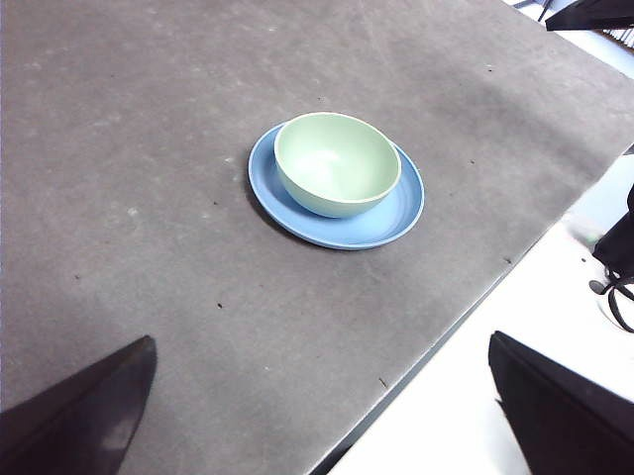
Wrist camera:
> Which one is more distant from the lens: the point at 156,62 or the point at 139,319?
the point at 156,62
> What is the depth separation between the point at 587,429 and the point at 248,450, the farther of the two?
25.2 centimetres
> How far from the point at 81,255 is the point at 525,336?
42.6 centimetres
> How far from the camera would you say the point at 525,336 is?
44.7 centimetres
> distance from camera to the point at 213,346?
37.6 centimetres
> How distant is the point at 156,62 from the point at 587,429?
64.0 centimetres
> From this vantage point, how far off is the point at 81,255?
40.4 centimetres
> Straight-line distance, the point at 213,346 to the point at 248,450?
8.7 centimetres
